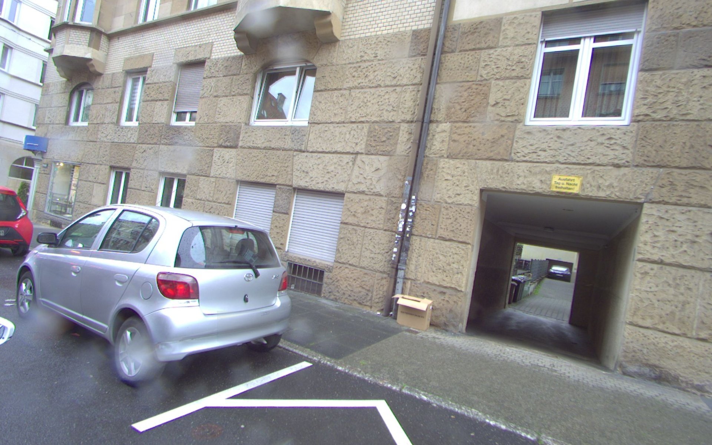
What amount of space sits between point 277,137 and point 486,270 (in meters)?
6.60

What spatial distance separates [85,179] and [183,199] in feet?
13.5

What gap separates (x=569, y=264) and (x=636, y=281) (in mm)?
36849

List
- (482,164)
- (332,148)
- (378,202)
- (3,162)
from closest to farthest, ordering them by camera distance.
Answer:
(482,164), (378,202), (332,148), (3,162)

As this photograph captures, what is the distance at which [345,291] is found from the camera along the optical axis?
7.27m

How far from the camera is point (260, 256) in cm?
415

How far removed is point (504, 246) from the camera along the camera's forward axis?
1245cm

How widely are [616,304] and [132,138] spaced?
1354 centimetres

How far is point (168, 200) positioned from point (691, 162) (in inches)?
482

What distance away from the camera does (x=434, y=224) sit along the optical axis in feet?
21.2

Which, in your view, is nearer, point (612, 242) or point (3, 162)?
point (612, 242)

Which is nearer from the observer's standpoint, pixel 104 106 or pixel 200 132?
pixel 200 132

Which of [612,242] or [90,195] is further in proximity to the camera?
[90,195]

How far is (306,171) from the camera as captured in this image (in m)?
7.95

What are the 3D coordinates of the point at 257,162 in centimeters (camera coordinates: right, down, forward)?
(-240, -161, 881)

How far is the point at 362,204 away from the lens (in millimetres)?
7213

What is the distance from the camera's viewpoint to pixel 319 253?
7.82m

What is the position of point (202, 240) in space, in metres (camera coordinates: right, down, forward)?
(-1.49, 0.07, 3.51)

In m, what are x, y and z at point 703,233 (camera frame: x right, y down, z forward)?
(4.40, 0.02, 4.66)

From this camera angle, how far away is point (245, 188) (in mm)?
9159

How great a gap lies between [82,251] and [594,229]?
33.3 ft

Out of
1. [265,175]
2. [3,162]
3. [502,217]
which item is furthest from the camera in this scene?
[3,162]

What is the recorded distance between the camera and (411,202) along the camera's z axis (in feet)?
21.8
